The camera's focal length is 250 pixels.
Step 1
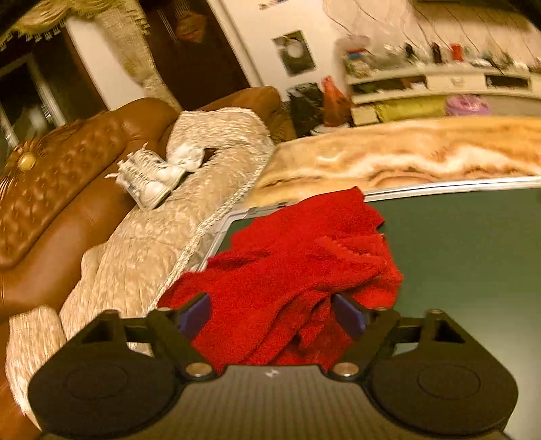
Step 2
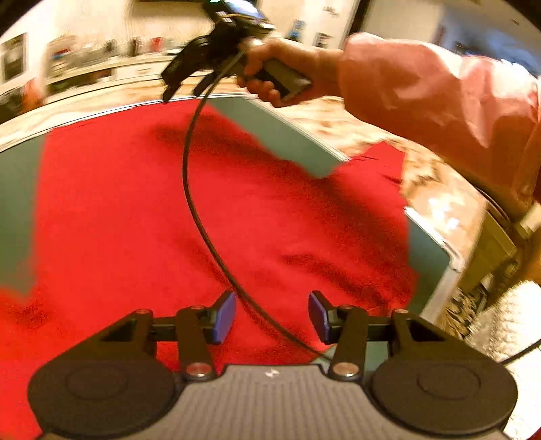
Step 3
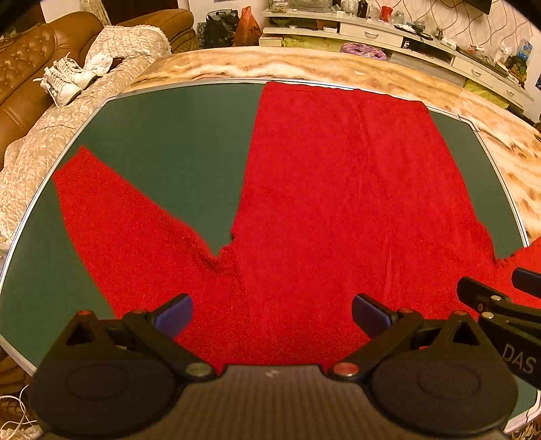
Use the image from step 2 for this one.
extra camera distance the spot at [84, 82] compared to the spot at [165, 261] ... 0.983 meters
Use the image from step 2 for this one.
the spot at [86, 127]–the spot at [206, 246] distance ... 0.352 meters
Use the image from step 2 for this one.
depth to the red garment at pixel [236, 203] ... 0.268 meters
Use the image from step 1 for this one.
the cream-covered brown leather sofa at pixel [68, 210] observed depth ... 0.882 meters
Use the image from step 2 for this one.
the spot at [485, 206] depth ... 0.561 meters
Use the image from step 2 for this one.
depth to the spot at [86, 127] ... 0.321 meters
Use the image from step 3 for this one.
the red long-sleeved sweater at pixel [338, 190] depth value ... 0.288 meters
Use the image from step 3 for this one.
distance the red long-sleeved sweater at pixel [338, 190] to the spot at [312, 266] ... 0.102 meters
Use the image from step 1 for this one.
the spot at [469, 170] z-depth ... 0.300 meters
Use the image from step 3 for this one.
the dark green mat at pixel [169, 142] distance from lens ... 0.343 meters
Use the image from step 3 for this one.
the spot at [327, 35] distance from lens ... 1.369 meters
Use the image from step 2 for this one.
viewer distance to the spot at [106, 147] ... 0.290 meters
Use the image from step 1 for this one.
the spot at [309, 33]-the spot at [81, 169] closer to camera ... the spot at [81, 169]
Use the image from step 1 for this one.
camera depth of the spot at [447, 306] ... 0.176 meters
